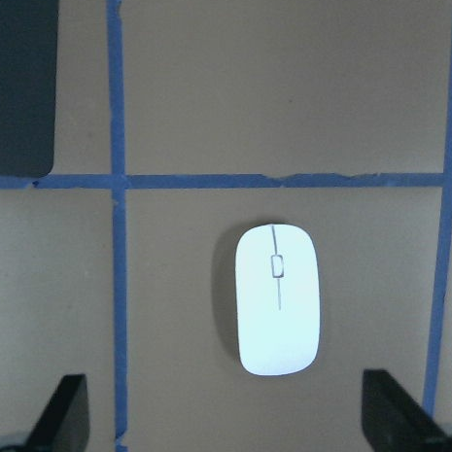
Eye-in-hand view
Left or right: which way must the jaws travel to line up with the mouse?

right

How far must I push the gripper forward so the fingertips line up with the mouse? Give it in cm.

around 15.1 cm

